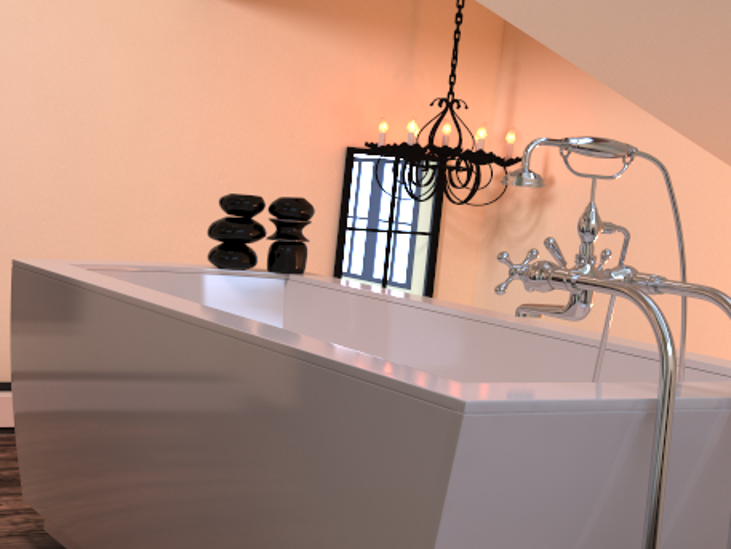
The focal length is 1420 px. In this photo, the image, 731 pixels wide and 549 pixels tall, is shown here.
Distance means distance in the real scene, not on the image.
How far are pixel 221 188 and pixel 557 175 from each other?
1263 mm

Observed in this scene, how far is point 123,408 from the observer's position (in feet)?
9.33

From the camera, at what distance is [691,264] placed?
4686mm

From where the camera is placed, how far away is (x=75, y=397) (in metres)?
3.11

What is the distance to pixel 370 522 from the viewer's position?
197cm

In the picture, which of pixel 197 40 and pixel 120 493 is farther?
pixel 197 40

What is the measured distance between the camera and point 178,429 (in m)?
2.59

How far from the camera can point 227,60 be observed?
525 centimetres

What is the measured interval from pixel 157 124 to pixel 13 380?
5.91 feet

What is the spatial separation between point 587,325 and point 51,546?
235cm

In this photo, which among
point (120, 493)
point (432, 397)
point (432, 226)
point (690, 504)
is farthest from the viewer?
point (432, 226)

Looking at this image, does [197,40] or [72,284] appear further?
[197,40]

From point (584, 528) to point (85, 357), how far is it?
1.44 meters

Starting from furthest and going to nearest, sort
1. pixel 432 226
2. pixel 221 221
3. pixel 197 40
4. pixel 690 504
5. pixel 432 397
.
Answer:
1. pixel 432 226
2. pixel 197 40
3. pixel 221 221
4. pixel 690 504
5. pixel 432 397

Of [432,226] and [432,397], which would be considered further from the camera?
[432,226]

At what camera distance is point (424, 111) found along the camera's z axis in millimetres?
5661

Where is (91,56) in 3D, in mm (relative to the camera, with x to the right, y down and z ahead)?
(-938, -755, 5022)

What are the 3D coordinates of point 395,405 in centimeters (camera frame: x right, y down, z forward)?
(4, 17, 191)

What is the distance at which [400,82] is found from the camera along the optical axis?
5.60 meters

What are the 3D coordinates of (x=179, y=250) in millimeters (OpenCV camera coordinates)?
(-664, -89, 5242)

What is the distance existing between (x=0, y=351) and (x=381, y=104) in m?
1.68

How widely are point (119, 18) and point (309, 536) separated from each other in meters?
3.28

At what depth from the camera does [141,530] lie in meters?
2.77
